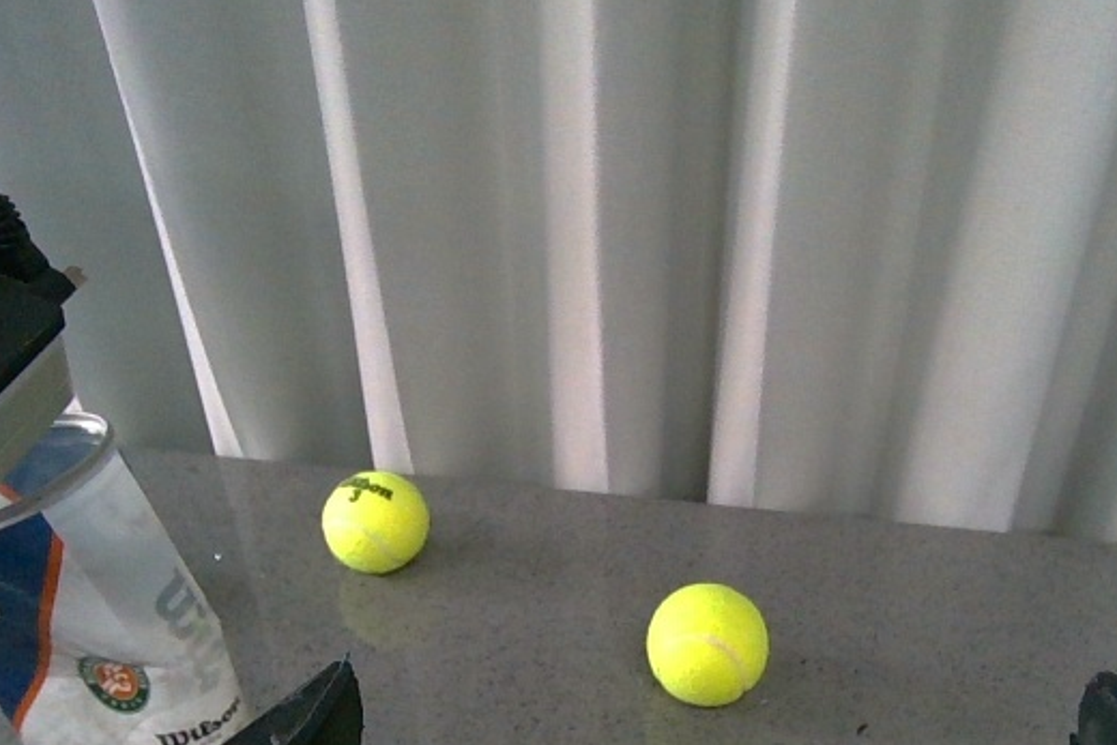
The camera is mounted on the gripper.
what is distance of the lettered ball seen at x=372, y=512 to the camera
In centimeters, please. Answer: About 55.4 cm.
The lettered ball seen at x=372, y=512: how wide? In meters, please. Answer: 0.068 m
